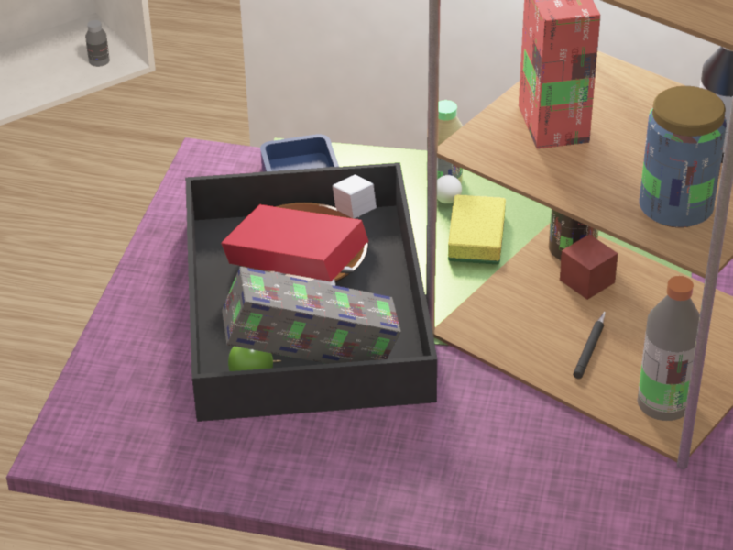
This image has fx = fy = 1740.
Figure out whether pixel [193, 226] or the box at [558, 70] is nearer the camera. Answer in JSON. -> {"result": "box at [558, 70]"}
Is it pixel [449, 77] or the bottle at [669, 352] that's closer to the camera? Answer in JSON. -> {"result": "bottle at [669, 352]"}
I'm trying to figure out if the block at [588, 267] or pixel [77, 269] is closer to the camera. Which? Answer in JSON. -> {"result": "block at [588, 267]"}
